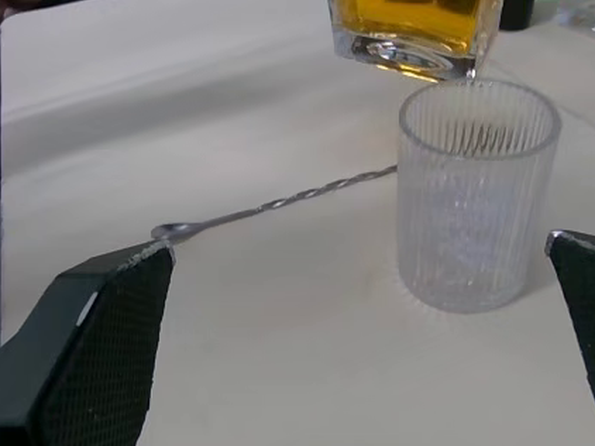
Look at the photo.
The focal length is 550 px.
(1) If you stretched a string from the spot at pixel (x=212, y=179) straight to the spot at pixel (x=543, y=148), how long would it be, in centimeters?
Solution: 22.1 centimeters
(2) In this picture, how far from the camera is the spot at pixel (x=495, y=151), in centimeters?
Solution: 26.4 centimeters
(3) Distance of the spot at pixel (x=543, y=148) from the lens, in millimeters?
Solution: 219 millimeters
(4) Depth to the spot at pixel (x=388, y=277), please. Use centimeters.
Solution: 30.1 centimeters
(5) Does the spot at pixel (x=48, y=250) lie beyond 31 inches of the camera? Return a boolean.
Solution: false
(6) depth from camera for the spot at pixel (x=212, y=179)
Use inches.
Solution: 14.8 inches
